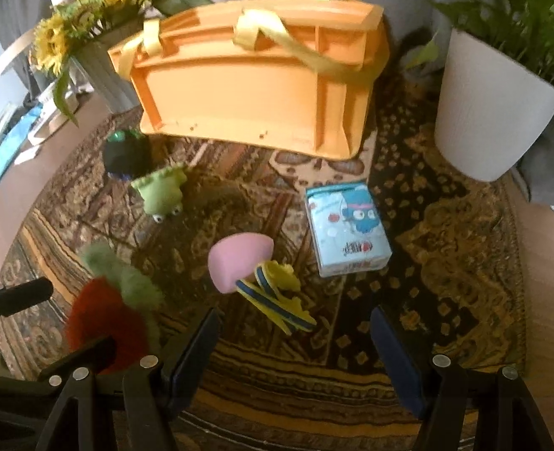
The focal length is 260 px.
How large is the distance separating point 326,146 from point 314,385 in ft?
0.693

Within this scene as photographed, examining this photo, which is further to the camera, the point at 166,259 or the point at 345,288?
the point at 166,259

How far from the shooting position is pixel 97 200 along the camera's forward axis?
264mm

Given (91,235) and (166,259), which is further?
(91,235)

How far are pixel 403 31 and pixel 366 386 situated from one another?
408 mm

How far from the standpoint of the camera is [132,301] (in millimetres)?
148

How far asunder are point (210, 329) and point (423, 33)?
426 millimetres

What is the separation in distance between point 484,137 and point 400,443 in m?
0.283

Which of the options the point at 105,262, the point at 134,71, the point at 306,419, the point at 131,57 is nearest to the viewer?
the point at 306,419

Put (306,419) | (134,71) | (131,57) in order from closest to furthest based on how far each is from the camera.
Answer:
(306,419) → (131,57) → (134,71)

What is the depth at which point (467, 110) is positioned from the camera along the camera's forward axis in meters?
0.188

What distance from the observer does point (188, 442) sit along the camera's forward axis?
12.7 centimetres

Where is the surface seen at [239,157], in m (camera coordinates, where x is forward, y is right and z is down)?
(0.271, -0.040, -0.073)

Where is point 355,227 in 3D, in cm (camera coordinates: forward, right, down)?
(18.0, 5.6, 0.1)

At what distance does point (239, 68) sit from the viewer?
203 mm

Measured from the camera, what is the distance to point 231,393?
0.148 meters

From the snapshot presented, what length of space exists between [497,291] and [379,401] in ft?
0.472

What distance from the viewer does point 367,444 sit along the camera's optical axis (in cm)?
11.8

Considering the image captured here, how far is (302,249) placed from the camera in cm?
20.5

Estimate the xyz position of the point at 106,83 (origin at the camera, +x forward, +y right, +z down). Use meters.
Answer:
(0.324, -0.298, -0.246)

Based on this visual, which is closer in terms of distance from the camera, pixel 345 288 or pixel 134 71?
pixel 345 288

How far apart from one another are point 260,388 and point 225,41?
27.0cm

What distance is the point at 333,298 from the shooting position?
180 mm
